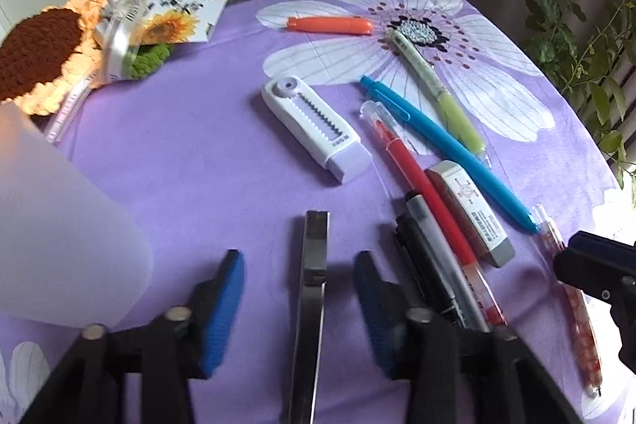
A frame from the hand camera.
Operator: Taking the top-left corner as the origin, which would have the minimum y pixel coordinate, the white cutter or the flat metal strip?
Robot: The white cutter.
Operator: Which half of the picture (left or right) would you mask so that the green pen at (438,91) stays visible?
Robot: Left.
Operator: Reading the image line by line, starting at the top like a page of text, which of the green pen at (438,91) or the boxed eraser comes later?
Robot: The boxed eraser.
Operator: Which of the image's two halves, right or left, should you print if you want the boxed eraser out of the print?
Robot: Left.
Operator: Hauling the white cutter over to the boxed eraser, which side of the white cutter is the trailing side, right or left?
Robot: Left.
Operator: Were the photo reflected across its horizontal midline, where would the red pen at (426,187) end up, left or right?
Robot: Right.
